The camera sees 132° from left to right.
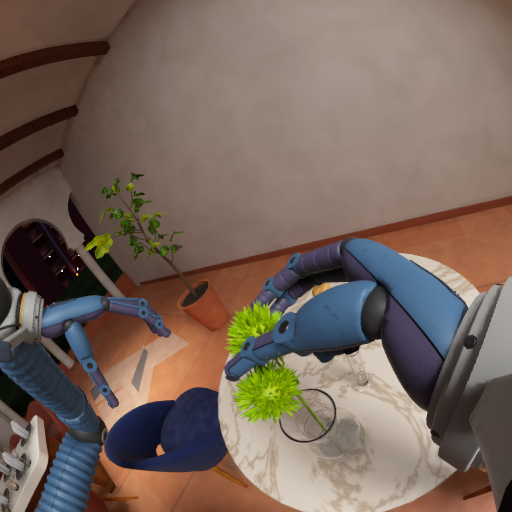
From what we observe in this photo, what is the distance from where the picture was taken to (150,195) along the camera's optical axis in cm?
282.3

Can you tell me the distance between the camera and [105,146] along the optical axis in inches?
99.50

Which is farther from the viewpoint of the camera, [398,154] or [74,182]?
[74,182]

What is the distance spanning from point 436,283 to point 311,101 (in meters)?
1.916

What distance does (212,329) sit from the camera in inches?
81.01

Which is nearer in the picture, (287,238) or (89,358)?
(89,358)

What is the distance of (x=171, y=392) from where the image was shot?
5.325 feet

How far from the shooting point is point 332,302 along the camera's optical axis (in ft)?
0.289

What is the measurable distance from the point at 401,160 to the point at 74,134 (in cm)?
479.6

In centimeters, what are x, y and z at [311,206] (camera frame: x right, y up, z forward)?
(54.2, 48.4, 208.2)

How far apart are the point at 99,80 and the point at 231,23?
81.94 inches

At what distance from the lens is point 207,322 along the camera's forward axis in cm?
198.3

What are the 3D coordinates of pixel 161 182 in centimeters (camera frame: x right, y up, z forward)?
(-122.9, 95.6, 259.6)

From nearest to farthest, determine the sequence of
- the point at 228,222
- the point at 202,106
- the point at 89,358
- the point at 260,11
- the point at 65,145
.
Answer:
the point at 89,358 → the point at 260,11 → the point at 202,106 → the point at 228,222 → the point at 65,145

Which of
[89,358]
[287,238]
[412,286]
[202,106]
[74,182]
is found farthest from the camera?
[74,182]

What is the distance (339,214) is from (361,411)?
1.905 m

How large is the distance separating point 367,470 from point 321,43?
7.315 feet

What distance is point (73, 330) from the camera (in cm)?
18.8

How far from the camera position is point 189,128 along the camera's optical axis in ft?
6.502

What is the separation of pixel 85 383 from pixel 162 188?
10.924 feet

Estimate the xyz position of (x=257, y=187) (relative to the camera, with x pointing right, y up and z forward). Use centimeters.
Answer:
(1.5, 69.4, 217.3)

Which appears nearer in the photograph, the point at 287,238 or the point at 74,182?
the point at 287,238

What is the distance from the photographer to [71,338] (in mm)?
185
